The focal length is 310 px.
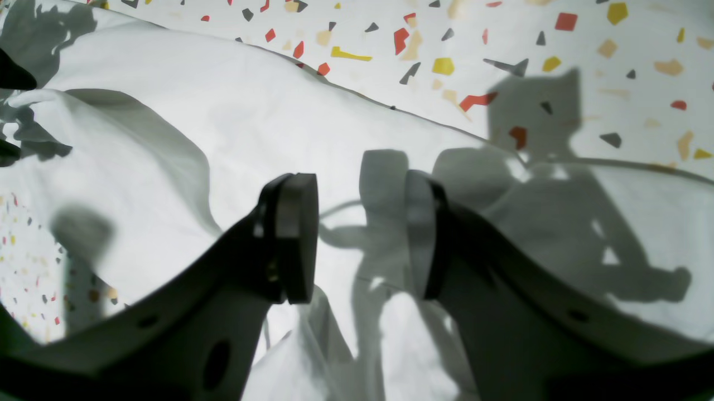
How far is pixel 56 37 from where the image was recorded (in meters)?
0.273

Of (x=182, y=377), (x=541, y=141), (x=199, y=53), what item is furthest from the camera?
(x=199, y=53)

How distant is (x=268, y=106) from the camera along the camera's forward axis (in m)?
0.215

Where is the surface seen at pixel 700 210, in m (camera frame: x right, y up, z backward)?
(0.165, -0.005, -0.144)

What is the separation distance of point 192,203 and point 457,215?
0.596ft

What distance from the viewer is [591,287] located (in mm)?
159

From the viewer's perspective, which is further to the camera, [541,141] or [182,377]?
[541,141]

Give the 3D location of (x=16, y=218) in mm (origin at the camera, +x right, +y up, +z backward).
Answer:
(-333, -17, -292)

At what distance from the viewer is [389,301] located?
0.188m

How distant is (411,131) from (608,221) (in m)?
0.114

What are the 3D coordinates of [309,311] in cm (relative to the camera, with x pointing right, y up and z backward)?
(-3.0, -7.0, -19.2)

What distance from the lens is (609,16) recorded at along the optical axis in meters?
0.153

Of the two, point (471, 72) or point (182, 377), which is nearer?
point (182, 377)

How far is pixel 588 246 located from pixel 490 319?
0.423 feet

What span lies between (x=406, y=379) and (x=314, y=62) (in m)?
0.209

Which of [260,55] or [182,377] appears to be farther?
[260,55]

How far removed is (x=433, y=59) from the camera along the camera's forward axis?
0.184 m

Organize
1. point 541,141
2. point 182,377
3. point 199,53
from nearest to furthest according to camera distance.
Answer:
point 182,377 < point 541,141 < point 199,53

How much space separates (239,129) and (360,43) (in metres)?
0.104

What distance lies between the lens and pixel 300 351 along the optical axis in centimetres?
17.8

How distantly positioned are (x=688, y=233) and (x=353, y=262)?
0.567ft

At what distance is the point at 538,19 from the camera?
0.165 metres

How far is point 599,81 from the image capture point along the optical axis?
15.7 cm
